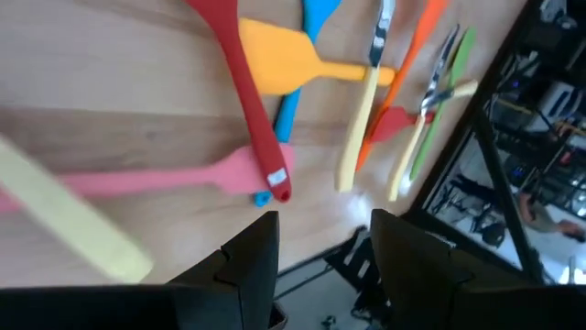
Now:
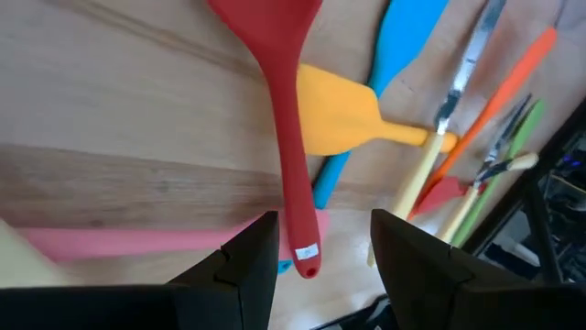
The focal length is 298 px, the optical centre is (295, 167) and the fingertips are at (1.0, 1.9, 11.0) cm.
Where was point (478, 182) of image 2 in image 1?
[424, 111]
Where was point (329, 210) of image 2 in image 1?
[292, 146]
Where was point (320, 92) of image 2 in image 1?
[261, 40]
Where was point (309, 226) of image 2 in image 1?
[277, 160]
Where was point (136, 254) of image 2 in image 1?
[142, 191]
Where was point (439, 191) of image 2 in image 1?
[387, 121]
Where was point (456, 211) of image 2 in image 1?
[409, 140]
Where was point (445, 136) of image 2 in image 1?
[380, 70]
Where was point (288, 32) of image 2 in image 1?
out of view
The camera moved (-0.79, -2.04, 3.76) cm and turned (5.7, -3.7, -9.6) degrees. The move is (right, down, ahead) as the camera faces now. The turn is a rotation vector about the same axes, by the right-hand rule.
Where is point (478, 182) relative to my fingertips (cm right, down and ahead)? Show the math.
In image 1: (424, 111)
Lens distortion: small
Without the rotation = (424, 111) rotated by (-5.7, 3.7, 9.6) degrees = (451, 164)
Disparity in x = 451 - 478 = -27 px
Pixels from centre = 451 - 295 = 156 px
Depth = (focal length * move right - pixels from centre * move ahead) / disparity = (298 * (-0.79) - 156 * 3.76) / (-27) = (-235.42 - 586.56) / (-27) = -821.98 / (-27) = 30.4 cm
Right of the camera: about 18.9 cm
Down from the camera: about 1.5 cm
Offset = (right, down, depth) - fingertips = (18.9, 1.5, 30.4) - (1.0, 1.9, 11.0) = (17.9, -0.4, 19.4) cm
Between the fingers? no
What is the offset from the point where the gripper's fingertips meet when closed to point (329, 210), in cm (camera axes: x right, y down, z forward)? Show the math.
In image 1: (292, 146)
Lens distortion: small
Without the rotation = (292, 146) rotated by (-5.7, 3.7, 9.6) degrees = (312, 177)
Disparity in y = 177 - 210 = -33 px
Pixels from centre = 177 - 167 = 10 px
Depth = (focal length * move down - pixels from centre * move ahead) / disparity = (298 * (-2.04) - 10 * 3.76) / (-33) = (-607.92 - 37.6) / (-33) = -645.52 / (-33) = 19.6 cm
Right of the camera = (x - centre x) * depth / focal length = (329 - 295) * 19.6 / 298 = 2.2 cm
Down from the camera = (y - centre y) * depth / focal length = (210 - 167) * 19.6 / 298 = 2.8 cm
Offset = (right, down, depth) - fingertips = (2.2, 2.8, 19.6) - (1.0, 1.9, 11.0) = (1.2, 0.9, 8.6) cm
Between the fingers? no
